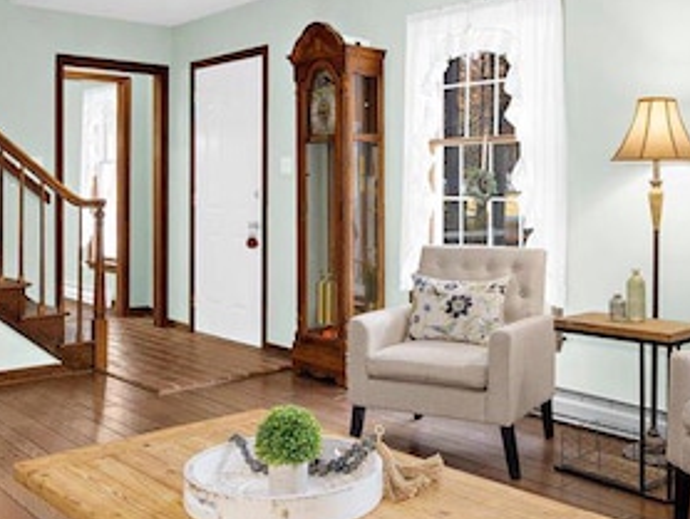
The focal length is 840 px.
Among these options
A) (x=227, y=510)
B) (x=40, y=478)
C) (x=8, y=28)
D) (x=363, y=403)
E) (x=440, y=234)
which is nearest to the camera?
(x=227, y=510)

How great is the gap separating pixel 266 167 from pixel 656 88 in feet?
9.89

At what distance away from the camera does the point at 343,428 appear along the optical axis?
13.9 ft

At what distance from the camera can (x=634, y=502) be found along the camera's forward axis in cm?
316

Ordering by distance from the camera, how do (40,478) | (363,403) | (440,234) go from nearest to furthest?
(40,478) < (363,403) < (440,234)

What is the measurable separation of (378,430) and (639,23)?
8.74 feet

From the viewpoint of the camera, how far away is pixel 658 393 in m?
3.82

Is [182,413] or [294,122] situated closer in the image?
[182,413]

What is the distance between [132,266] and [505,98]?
14.2 feet

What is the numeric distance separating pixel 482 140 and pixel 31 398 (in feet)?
9.56

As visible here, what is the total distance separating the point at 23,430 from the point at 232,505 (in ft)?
9.22

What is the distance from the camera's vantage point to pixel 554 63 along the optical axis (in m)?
4.14

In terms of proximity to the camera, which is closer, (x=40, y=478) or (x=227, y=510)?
(x=227, y=510)

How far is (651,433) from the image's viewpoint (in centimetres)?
377

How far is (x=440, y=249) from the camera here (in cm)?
423

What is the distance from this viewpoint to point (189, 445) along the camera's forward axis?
2.41 m

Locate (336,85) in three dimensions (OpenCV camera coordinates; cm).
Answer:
(-4, -105, 498)

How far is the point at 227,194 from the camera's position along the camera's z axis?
6.48 meters

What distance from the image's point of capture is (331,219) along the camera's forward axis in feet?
16.9

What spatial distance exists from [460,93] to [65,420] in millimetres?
2735

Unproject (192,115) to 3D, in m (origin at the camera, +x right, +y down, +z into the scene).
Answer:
(-1.22, -1.17, 6.82)

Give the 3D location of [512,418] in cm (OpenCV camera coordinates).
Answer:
(68, 63, 340)
